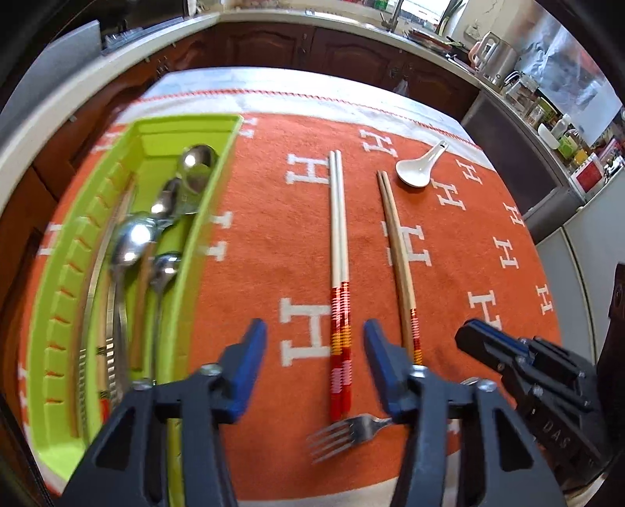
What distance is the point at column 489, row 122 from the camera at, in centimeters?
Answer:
63.7
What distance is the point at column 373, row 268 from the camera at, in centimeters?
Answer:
18.5
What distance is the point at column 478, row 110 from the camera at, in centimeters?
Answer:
68.0
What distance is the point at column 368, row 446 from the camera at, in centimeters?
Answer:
12.4
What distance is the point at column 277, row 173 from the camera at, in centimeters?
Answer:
21.0
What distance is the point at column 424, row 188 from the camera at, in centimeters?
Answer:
24.7
